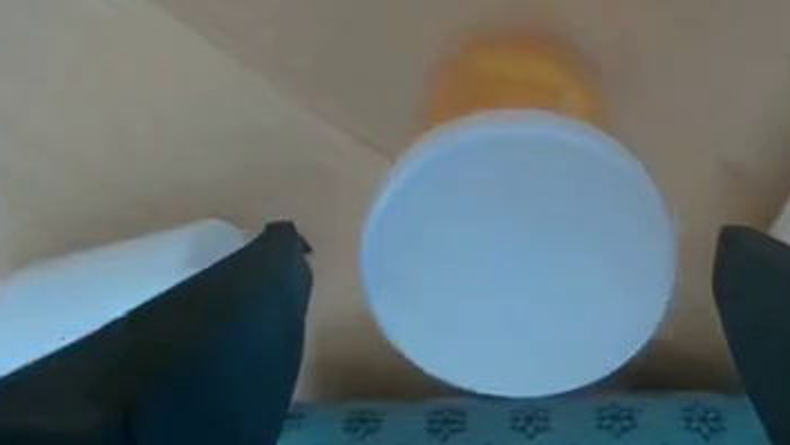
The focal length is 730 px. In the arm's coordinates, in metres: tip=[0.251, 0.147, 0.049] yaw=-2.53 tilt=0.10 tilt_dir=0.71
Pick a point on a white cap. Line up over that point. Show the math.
White cap: at (518, 253)
Going straight down, the gripper lands at: (527, 258)
Error right in the picture ≈ -0.002 m
Error up in the picture ≈ 0.005 m
Picture right, in the arm's axes = (cos(yaw), sin(yaw)) = (cos(-2.53), sin(-2.53)) = (-0.819, -0.574)
Picture up, in the arm's axes = (-sin(yaw), cos(yaw)) = (0.574, -0.819)
Move = error right × picture right + error up × picture up = -0.002 × (-0.819, -0.574) + 0.005 × (0.574, -0.819) = (0.005, -0.003) m
New position = tip + move = (0.251, 0.147) + (0.005, -0.003) = (0.256, 0.144) m
Distance to move = √(0.005² + (-0.003)²) = 0.006 m
Lined up before the move (within 0.02 m)? 0.006 < 0.02, so yes
